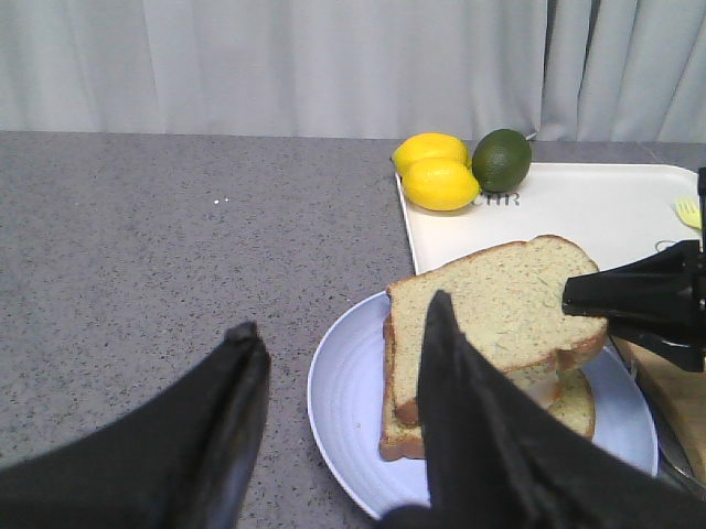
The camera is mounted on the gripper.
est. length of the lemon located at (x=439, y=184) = 0.08 m
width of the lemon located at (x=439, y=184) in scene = 0.05 m
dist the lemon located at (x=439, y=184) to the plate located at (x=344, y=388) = 0.27 m
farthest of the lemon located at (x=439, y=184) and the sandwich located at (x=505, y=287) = the lemon
